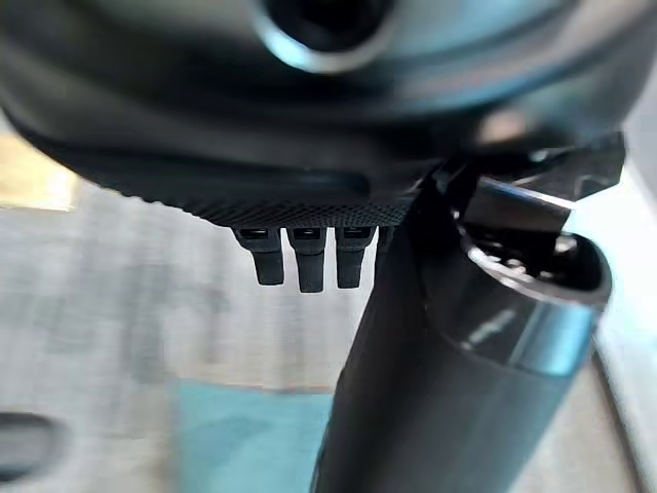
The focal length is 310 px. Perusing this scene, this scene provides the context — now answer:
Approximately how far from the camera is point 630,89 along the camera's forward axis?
46 mm

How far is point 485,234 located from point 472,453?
43 millimetres

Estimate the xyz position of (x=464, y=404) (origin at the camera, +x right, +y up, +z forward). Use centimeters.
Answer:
(2.3, -2.7, 5.8)

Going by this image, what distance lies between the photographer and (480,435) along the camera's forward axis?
60 mm

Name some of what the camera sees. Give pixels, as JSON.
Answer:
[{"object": "blue cushion", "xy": [253, 437]}]

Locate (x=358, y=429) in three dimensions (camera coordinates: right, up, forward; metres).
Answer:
(0.004, -0.043, 0.078)

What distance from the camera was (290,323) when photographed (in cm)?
56.2

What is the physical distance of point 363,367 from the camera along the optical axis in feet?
0.256

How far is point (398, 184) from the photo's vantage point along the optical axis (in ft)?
0.208

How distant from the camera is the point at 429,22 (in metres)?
0.039

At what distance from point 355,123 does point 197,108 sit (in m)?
0.024

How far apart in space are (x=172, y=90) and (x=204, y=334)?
0.538m

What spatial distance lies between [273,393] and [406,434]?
495 mm

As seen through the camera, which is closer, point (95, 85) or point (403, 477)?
point (95, 85)

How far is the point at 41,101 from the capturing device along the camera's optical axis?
4.5cm

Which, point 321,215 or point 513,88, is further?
point 321,215

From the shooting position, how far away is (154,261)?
1.749ft
